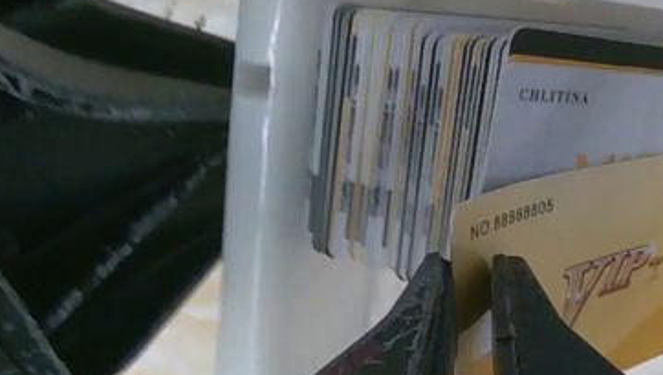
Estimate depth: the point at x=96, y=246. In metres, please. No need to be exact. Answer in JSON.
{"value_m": 0.16}
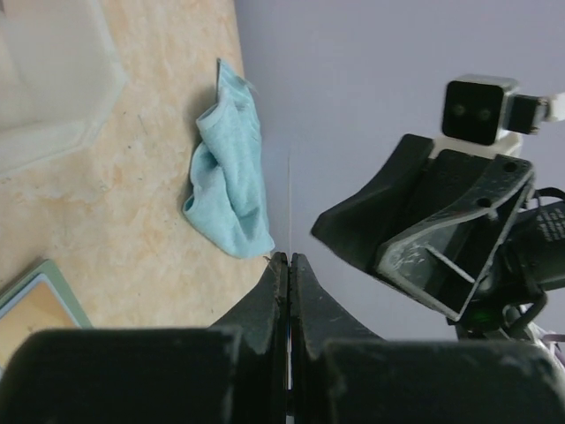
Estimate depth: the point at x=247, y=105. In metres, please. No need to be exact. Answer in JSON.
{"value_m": 0.69}
